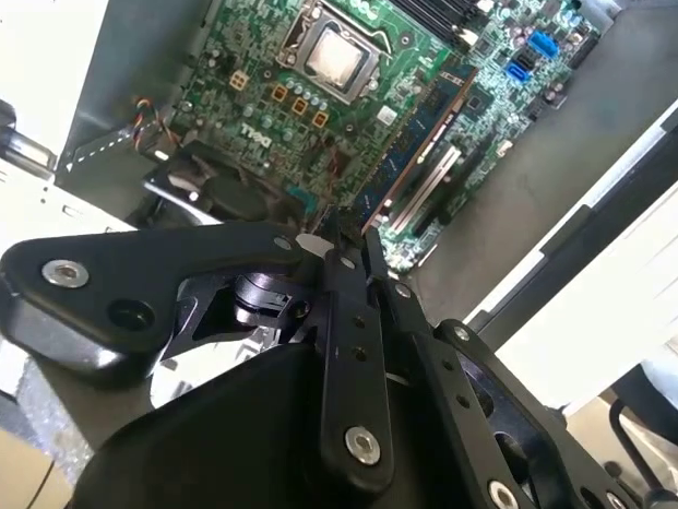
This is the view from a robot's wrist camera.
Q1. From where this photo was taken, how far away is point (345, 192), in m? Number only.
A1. 0.376

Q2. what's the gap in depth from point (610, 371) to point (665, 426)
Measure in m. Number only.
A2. 0.437

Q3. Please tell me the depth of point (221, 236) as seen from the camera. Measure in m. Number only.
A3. 0.099

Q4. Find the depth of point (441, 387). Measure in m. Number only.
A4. 0.081

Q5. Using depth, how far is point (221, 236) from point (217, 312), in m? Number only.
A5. 0.018

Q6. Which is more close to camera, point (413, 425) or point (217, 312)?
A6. point (413, 425)

